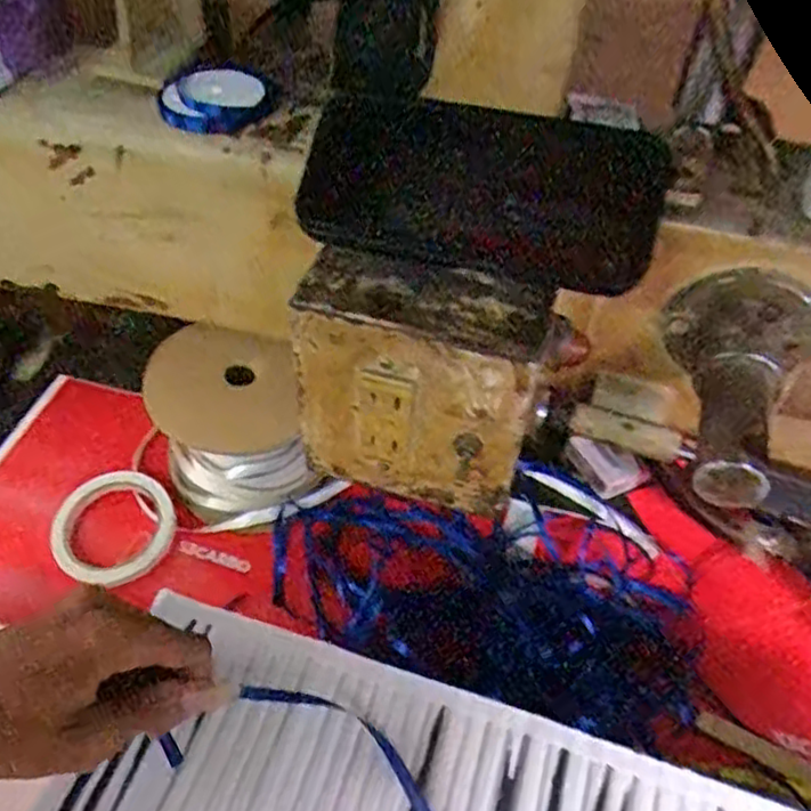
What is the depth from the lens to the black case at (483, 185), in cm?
38.0
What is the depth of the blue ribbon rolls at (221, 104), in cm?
44.3
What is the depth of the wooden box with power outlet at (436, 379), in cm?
40.1
